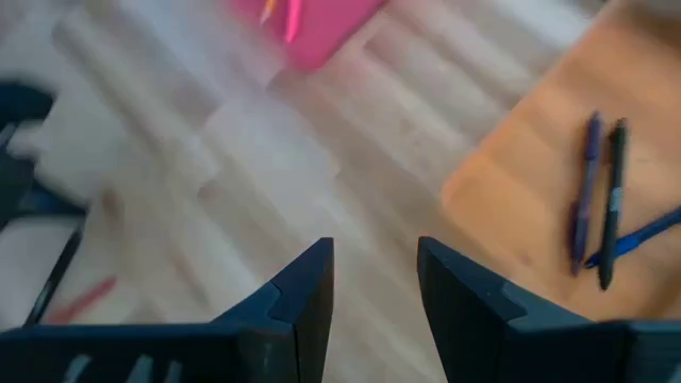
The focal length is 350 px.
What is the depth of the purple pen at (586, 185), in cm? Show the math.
Actual size: about 13.7 cm
Opposite edges: (573, 273), (598, 112)
Apparent size = sqrt((598 - 573)^2 + (273 - 112)^2) = 163 px
Distance from the camera = focal length * actual size / apparent size = 350 * 13.7 / 163 = 29.4 cm
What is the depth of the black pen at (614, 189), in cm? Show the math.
Actual size: about 14.3 cm
Opposite edges: (605, 290), (621, 119)
Apparent size = sqrt((621 - 605)^2 + (290 - 119)^2) = 172 px
Distance from the camera = focal length * actual size / apparent size = 350 * 14.3 / 172 = 29.1 cm
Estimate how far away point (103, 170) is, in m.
0.35
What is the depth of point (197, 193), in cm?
33.7
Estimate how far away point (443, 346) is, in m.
0.09
